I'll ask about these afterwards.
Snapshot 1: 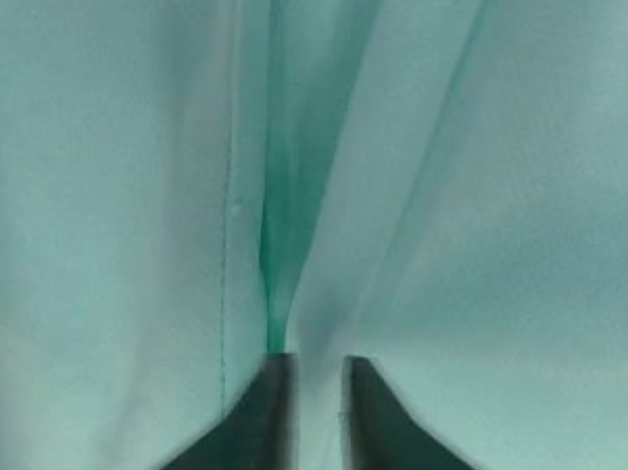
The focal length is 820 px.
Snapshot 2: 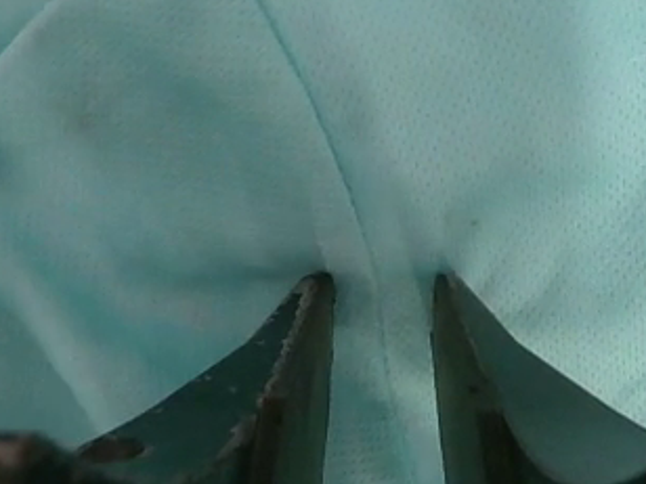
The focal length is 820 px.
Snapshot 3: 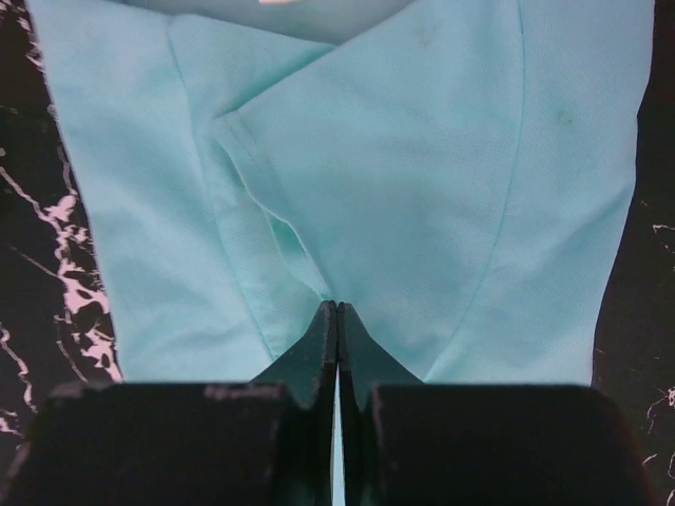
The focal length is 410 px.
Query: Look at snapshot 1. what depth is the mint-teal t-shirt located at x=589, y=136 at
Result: 154 mm
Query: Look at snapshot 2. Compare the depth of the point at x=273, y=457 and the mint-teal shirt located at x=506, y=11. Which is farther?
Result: the mint-teal shirt located at x=506, y=11
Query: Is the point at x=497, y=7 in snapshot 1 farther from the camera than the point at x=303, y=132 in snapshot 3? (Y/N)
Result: N
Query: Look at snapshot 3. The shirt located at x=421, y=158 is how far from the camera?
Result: 187 mm
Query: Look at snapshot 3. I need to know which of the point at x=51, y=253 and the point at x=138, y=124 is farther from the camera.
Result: the point at x=51, y=253
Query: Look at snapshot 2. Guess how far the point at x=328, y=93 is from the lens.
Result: 129 mm
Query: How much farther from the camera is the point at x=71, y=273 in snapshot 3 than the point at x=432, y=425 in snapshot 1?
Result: 47 mm
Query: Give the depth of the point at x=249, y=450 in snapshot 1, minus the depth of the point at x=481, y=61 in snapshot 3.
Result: -77 mm
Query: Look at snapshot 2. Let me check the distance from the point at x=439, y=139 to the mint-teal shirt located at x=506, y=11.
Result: 23 mm
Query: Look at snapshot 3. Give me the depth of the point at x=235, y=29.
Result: 167 mm
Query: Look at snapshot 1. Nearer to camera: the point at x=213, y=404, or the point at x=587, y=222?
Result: the point at x=587, y=222
